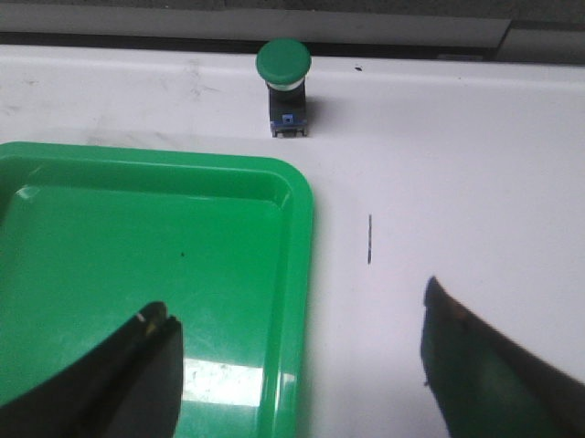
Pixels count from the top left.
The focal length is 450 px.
more distant of the spot at pixel (164, 113) / the spot at pixel (291, 406): the spot at pixel (164, 113)
the spot at pixel (473, 339)/the spot at pixel (424, 406) closer to camera: the spot at pixel (473, 339)
depth of the spot at pixel (462, 414): 9.2 cm
the spot at pixel (164, 113) distance from the spot at pixel (462, 414): 34.6 cm
